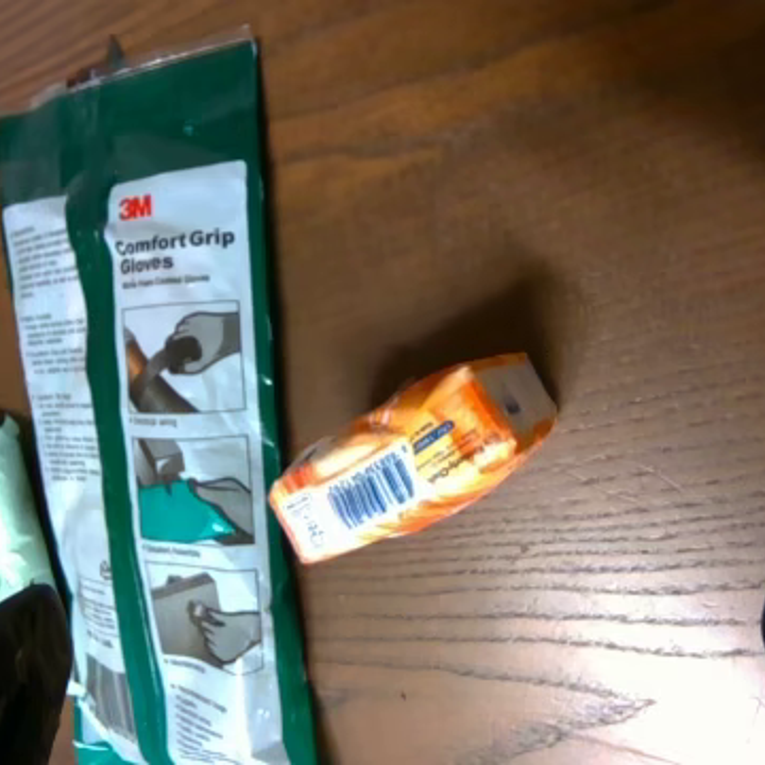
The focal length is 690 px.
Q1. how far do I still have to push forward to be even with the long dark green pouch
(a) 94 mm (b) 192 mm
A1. (b)

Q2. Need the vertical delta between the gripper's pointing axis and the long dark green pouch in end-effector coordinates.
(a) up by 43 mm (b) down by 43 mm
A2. (a)

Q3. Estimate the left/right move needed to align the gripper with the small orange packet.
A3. Right by 8 mm

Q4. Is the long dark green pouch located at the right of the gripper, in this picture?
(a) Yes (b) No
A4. (b)

